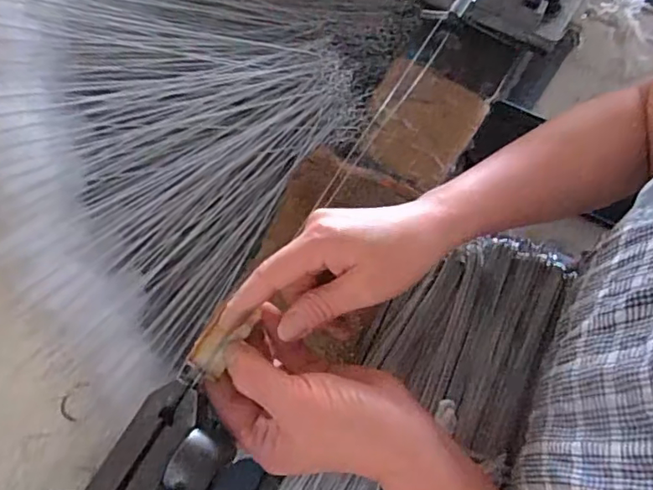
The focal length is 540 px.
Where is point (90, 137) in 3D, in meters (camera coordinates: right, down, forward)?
(-0.183, -0.083, 0.422)

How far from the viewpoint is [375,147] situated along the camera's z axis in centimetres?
48.2

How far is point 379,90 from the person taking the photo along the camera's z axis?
1.660 feet

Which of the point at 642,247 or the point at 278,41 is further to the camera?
the point at 278,41

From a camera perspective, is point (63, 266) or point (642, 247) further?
point (63, 266)

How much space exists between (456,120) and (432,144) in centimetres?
3.7

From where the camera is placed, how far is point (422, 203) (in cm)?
34.2

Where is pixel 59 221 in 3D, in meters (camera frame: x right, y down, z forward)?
(-0.197, -0.018, 0.402)

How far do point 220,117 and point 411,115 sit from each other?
17.1cm

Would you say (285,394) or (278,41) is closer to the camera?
(285,394)

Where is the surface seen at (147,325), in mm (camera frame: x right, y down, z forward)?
(-138, 63, 421)

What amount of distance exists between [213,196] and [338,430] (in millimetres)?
235

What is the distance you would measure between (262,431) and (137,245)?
0.624 ft

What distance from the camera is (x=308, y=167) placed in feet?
1.52

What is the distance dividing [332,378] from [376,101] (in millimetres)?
289

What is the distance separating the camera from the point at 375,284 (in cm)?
32.2

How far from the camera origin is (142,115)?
1.446 ft

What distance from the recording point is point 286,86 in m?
0.48

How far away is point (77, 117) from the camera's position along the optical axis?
1.384ft

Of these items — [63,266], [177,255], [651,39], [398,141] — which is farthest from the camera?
[651,39]

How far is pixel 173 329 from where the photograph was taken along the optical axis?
430 millimetres

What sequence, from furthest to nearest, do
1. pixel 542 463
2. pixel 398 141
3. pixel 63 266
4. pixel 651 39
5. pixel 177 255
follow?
pixel 651 39, pixel 398 141, pixel 177 255, pixel 63 266, pixel 542 463

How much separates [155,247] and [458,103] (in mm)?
300
